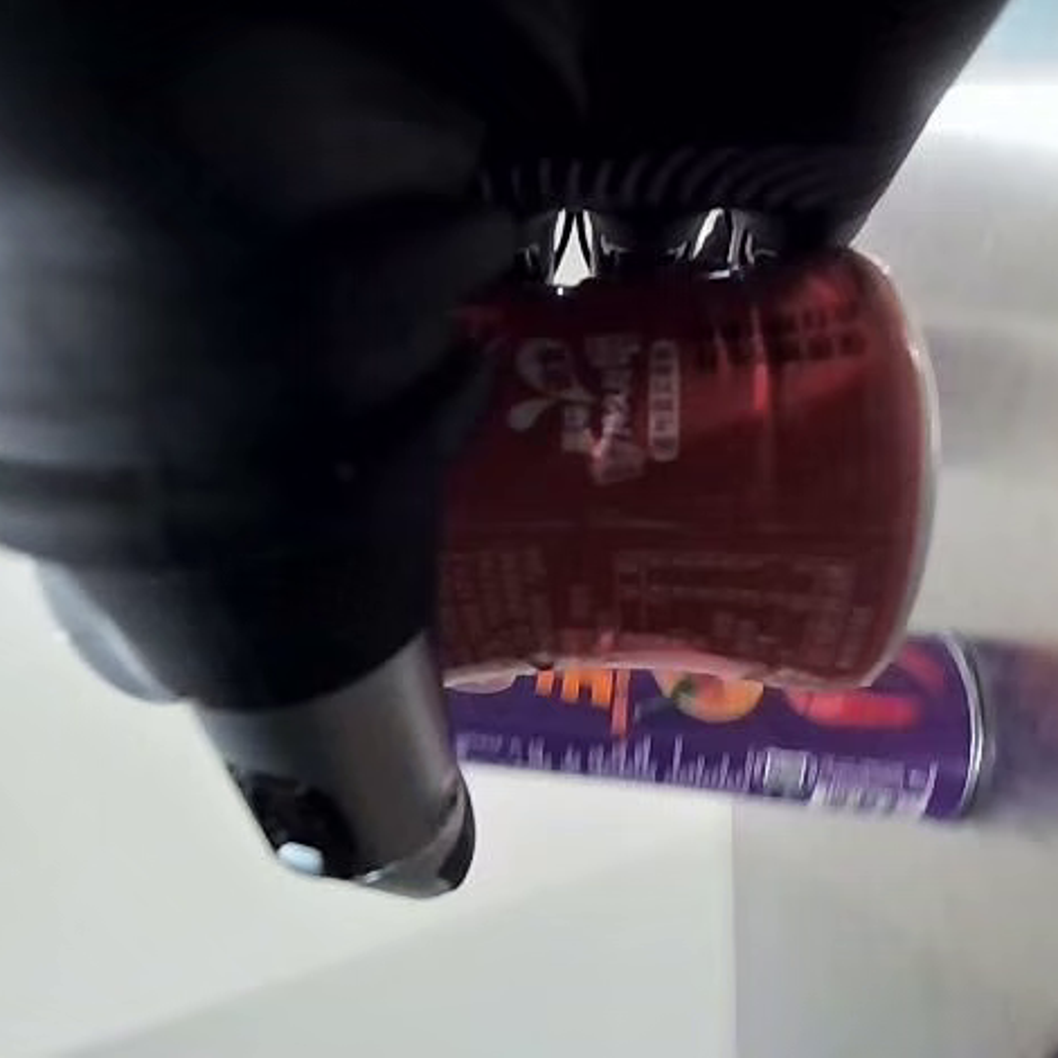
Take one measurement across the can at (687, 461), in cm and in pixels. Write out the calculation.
Actual span ≈ 5.2 cm
Edge pixels: (686, 669), (689, 272)
Apparent span = √((689 - 686)² + (669 - 272)²) = 397 px
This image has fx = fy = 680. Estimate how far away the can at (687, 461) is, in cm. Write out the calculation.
Depth = focal length × actual span / apparent span = 680 × 5.2 / 397 = 8.9 cm
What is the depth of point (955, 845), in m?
0.21
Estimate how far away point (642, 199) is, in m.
0.07
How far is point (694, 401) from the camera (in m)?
0.08
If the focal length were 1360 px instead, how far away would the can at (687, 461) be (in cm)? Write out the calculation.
Depth = focal length × actual span / apparent span = 1360 × 5.2 / 397 = 17.8 cm
